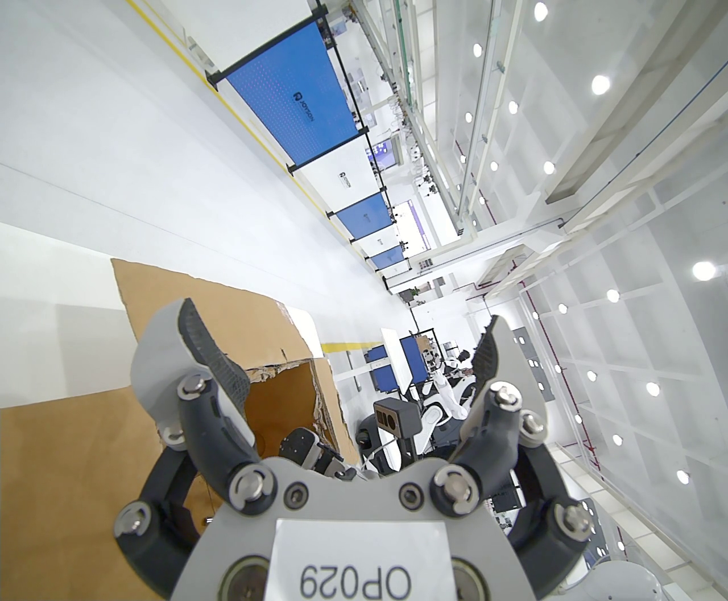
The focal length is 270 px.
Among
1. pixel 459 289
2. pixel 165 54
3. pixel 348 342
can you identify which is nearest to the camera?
pixel 165 54

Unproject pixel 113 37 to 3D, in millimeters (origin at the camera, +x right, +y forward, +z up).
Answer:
(-1379, 1357, 1549)

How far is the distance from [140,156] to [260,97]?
6.359ft

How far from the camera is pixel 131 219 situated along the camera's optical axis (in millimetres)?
1133

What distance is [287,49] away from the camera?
7.656ft

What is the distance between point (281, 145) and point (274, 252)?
5.802 ft

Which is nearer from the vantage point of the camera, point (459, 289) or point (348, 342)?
point (348, 342)

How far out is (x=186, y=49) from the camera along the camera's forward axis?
2138 millimetres

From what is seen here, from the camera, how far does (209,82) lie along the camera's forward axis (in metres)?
2.343

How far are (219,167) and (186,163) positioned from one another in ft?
1.319

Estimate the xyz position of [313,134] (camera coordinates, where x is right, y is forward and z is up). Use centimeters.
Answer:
(-49.3, 329.8, 213.3)

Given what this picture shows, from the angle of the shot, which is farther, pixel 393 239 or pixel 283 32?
pixel 393 239

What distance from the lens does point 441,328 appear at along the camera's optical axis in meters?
7.738

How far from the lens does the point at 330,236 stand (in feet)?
15.100

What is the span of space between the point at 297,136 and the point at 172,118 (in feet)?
6.144

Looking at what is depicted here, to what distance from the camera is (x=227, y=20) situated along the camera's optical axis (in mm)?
1972

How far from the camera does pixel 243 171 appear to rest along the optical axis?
7.868ft

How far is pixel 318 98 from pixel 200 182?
1961mm

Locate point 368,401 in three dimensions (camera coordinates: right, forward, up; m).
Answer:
(0.186, 3.340, -1.155)

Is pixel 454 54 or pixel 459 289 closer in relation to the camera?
pixel 454 54

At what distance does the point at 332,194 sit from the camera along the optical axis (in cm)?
455.7

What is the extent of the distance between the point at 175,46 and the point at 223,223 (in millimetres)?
1600

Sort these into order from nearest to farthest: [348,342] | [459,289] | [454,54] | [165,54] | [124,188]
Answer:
1. [124,188]
2. [165,54]
3. [348,342]
4. [454,54]
5. [459,289]
